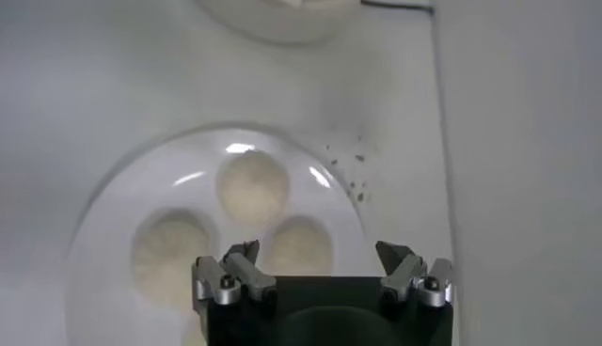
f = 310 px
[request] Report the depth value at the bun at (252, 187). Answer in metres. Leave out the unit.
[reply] 0.367
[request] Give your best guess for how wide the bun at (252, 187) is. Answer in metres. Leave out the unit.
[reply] 0.087
